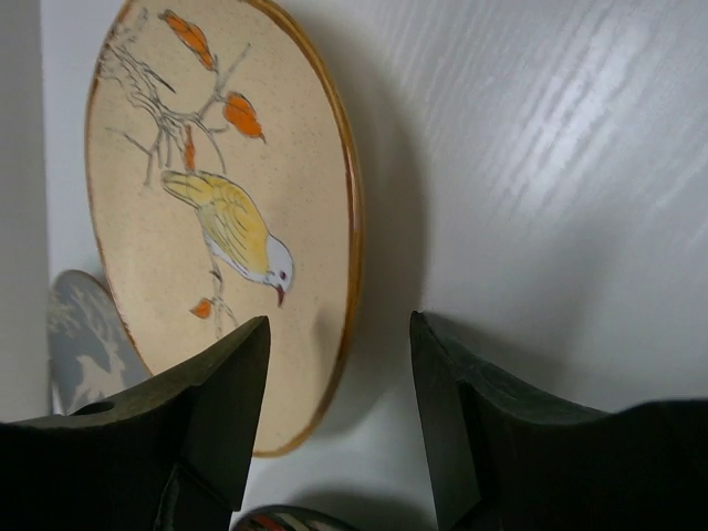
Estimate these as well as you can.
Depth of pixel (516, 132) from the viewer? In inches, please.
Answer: 4.7
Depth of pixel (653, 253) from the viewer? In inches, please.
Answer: 4.1
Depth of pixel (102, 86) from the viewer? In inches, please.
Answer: 8.9
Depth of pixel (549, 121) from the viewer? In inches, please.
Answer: 4.5
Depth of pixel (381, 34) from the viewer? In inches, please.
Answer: 5.5
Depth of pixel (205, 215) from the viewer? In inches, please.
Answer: 8.0
